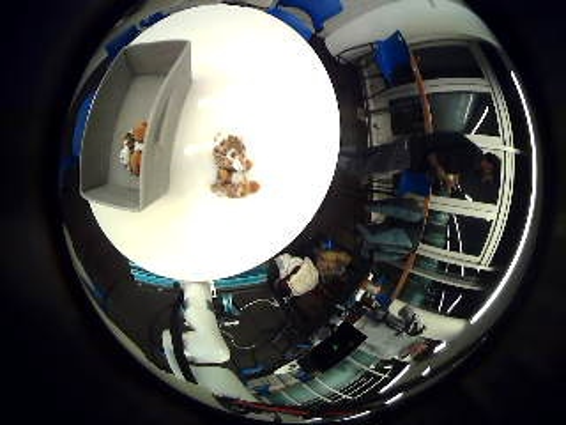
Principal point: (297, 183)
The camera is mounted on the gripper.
**Question:** Pixel (344, 101) and pixel (198, 280): distance? Give it in feet. Number only.
**Answer:** 7.4

**Question:** What's the camera depth reading for pixel (344, 101)? Give it in feet. Number only.
**Answer:** 5.5

**Question:** Okay, pixel (336, 275) versus pixel (338, 130): which one's closer to the camera?
**Answer:** pixel (338, 130)

